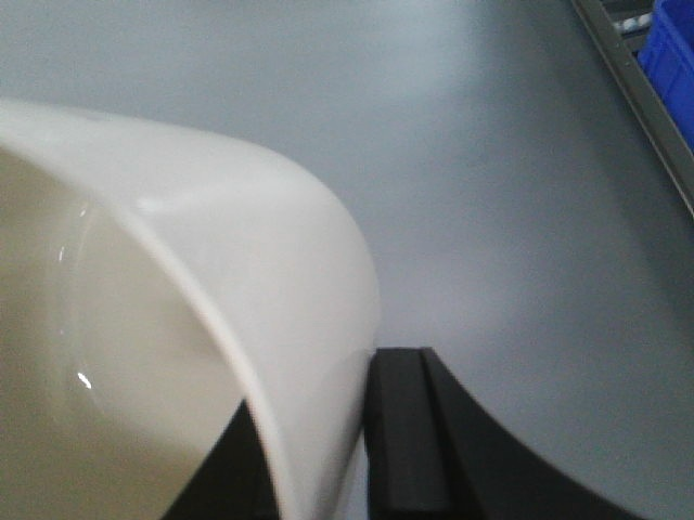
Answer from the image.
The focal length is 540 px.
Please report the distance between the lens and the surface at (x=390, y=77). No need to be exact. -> Roughly 5 feet.
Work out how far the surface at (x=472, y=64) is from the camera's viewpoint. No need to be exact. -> Roughly 5 feet.
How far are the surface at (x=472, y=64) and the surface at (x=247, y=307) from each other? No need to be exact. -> Roughly 5 feet.
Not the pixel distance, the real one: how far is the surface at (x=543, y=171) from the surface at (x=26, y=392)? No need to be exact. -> Roughly 4 feet.
